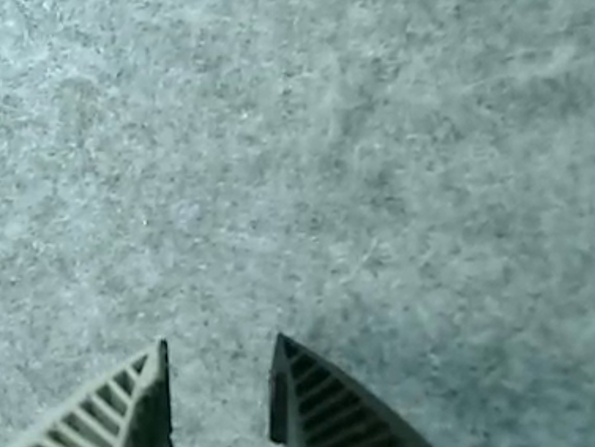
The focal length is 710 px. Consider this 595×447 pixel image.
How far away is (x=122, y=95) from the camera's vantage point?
0.557 ft

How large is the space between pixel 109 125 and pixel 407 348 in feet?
0.285

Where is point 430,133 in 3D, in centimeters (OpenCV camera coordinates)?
(2.7, -1.8, 14.8)

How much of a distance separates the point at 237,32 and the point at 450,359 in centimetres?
8.5

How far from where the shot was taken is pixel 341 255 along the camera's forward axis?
0.149 metres

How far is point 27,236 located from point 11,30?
0.054 m

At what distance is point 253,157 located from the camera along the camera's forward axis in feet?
0.518

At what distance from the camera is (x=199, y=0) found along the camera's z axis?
0.550 ft

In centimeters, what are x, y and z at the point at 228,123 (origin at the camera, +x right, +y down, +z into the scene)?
(-1.6, -2.2, 16.1)

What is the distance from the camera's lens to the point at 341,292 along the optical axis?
14.8 centimetres

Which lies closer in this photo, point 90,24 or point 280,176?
point 280,176

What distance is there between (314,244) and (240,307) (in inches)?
0.84

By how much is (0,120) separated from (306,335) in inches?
3.82

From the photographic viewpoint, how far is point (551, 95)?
0.142m

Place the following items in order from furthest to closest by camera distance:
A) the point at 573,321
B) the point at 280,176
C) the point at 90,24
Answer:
the point at 90,24
the point at 280,176
the point at 573,321

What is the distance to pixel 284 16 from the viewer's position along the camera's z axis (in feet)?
0.528

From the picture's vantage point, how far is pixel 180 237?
0.160 metres

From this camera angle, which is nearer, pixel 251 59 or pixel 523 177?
pixel 523 177

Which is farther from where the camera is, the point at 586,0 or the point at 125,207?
the point at 125,207

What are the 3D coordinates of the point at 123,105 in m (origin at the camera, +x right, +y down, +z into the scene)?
(-0.042, -0.028, 0.169)

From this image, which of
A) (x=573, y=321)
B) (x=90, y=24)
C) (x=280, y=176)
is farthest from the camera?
(x=90, y=24)

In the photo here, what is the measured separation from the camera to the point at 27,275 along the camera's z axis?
170 millimetres

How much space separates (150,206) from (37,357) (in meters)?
0.046
